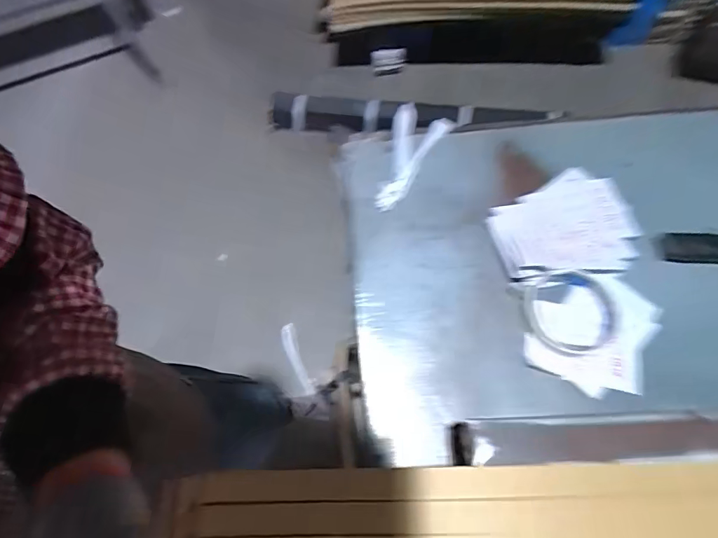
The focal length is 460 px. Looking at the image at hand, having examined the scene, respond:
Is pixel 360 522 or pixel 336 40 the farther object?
pixel 336 40

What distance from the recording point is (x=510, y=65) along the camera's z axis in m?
1.844

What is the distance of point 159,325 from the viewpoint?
1827 mm

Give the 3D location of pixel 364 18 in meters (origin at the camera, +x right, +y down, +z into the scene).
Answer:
(0.022, -0.943, 1.730)

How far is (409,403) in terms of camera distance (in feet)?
1.424

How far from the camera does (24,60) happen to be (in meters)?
1.909

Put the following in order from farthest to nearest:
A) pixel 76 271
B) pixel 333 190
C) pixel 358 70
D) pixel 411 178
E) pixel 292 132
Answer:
pixel 358 70, pixel 292 132, pixel 333 190, pixel 411 178, pixel 76 271

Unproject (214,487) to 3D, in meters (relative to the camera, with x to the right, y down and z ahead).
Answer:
(-0.102, 0.155, 0.325)

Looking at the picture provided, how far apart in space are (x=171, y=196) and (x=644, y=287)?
1.781 meters

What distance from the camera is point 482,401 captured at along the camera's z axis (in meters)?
0.431

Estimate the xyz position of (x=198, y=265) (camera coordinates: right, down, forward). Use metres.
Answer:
(-0.638, -0.015, 1.822)

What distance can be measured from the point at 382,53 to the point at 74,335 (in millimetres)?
1845

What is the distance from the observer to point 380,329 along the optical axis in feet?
1.528

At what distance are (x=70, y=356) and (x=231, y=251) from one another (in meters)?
1.569

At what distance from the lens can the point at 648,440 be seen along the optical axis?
0.339 meters

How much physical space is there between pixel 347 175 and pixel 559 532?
0.413 m

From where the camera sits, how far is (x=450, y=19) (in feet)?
5.526

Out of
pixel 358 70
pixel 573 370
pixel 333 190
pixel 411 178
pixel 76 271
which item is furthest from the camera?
pixel 358 70

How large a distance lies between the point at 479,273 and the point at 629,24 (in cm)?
174.7

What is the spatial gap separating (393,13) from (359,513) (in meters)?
1.833

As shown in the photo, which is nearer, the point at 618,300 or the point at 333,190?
the point at 618,300

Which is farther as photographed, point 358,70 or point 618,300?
point 358,70

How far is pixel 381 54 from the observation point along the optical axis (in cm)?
185.7
